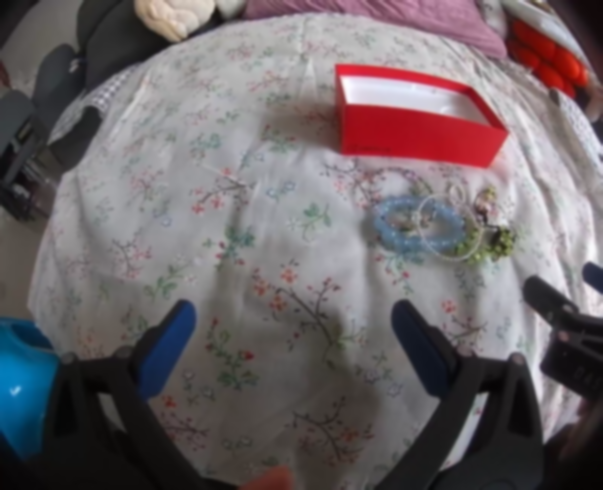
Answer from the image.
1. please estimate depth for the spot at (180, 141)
Around 24.0 cm
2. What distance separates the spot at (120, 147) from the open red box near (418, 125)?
Around 40.8 cm
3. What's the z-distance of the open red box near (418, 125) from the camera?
Around 16.2 cm
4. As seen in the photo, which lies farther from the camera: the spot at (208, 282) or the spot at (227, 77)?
The spot at (227, 77)
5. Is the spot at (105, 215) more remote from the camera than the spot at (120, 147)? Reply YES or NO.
NO
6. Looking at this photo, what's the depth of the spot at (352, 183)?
Around 18.8 cm
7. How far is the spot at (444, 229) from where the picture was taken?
Around 16.1 cm
